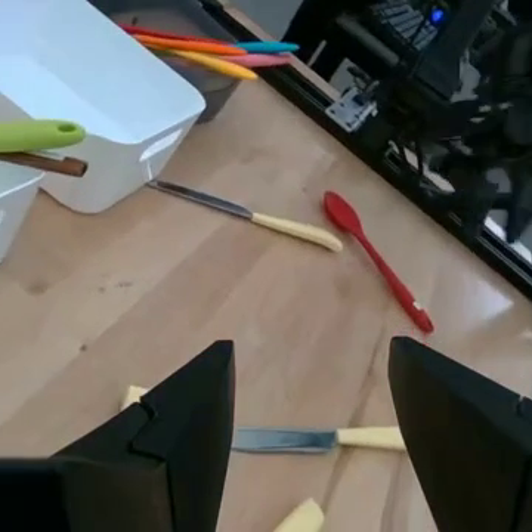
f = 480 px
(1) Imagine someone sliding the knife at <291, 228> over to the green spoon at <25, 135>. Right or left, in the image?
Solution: left
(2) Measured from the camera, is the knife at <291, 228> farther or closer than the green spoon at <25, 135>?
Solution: farther
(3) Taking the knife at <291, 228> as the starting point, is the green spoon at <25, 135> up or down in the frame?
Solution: up
